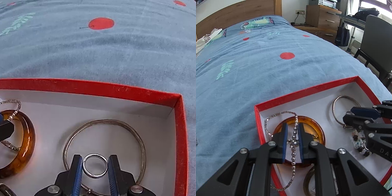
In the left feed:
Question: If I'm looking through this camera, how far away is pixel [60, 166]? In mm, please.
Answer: 119 mm.

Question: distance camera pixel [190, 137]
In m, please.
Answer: 0.120 m.

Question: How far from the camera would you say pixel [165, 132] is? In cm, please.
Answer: 12.1 cm.

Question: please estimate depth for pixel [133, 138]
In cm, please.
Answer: 12.8 cm.

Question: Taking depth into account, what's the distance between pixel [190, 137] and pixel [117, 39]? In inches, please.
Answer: 6.3 in.

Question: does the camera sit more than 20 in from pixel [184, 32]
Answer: No.

